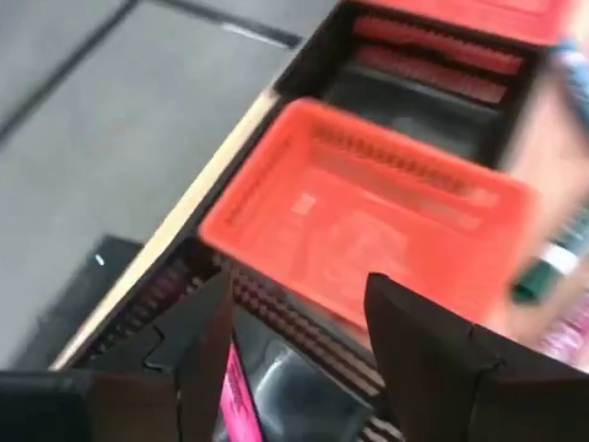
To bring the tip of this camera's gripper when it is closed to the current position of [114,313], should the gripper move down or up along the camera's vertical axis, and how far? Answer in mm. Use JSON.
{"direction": "down", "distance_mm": 31}

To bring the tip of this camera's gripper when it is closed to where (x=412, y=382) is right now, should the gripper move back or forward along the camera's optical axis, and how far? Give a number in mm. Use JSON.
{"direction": "back", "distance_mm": 28}

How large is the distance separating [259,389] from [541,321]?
0.568ft

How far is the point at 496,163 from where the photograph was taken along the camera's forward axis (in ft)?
0.84

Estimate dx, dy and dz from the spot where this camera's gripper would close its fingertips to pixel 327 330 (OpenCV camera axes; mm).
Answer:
(16, 41, 112)

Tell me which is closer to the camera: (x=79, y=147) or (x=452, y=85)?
(x=452, y=85)

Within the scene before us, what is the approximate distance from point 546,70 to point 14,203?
1.57m

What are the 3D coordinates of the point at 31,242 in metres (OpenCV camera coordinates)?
(-0.878, 0.072, 1.253)

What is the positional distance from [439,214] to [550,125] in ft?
0.38

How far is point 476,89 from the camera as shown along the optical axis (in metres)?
0.31

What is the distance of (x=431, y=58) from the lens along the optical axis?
31.1cm

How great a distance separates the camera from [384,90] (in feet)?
1.08

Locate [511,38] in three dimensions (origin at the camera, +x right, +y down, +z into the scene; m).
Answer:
(0.142, -0.120, 0.272)

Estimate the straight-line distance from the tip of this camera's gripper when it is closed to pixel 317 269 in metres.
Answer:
0.16

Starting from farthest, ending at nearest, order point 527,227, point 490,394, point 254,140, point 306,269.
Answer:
1. point 254,140
2. point 306,269
3. point 527,227
4. point 490,394

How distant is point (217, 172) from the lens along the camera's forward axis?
0.993 feet

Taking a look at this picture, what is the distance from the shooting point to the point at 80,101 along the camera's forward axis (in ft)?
4.96

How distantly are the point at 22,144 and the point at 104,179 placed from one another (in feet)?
1.38

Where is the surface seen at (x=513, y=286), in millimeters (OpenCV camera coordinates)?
(131, 39, 247)

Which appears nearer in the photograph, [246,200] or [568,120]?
[246,200]

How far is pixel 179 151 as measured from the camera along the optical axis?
4.482ft

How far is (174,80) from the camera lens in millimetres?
1519

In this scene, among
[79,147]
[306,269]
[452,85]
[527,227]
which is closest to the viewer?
[527,227]

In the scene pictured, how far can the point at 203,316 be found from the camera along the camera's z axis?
77mm

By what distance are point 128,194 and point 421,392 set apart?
1.37m

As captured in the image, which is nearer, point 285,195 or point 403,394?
point 403,394

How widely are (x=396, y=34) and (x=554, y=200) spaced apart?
164 mm
